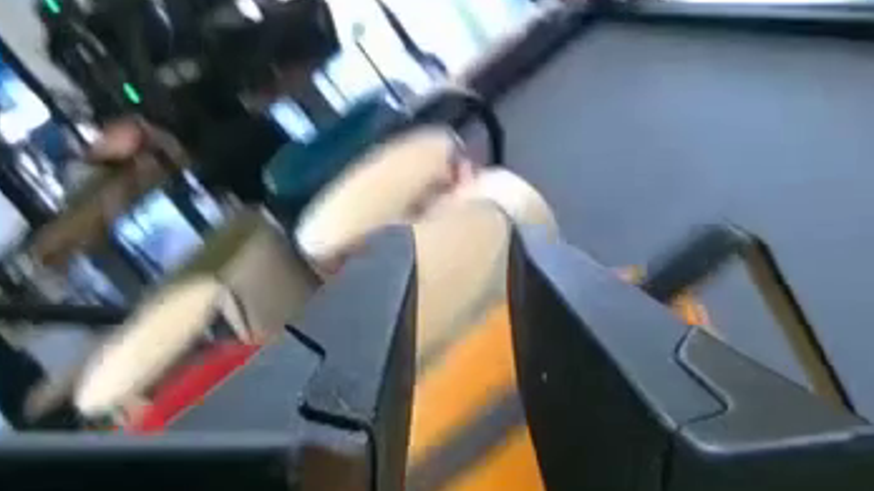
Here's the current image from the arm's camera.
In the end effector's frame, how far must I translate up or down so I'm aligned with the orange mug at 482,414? Down by 9.2 cm.
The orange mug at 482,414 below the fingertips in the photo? Yes.
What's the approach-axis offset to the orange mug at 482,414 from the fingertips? Approx. 8.5 cm.
